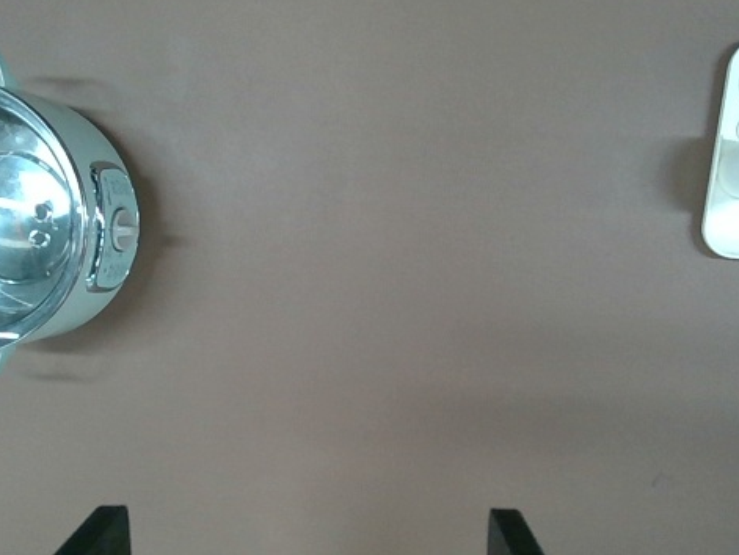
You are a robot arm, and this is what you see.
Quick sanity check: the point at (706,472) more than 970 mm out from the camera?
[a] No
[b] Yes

a

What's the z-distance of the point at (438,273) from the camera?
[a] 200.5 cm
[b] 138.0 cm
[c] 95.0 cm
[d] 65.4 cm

d

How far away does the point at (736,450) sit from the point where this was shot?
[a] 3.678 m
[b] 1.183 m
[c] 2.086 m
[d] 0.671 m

d

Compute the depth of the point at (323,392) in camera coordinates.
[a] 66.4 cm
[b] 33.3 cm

a

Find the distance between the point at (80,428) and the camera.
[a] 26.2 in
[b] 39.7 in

a

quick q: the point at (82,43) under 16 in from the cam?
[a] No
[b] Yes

a

